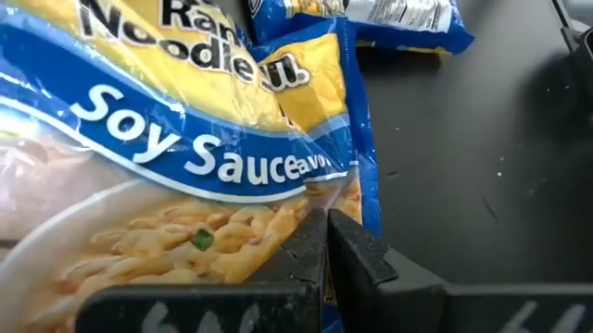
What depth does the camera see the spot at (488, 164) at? Estimated at 15.4 centimetres.
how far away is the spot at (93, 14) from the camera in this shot Depth: 6.4 centimetres.
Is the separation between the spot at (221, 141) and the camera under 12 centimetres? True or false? True
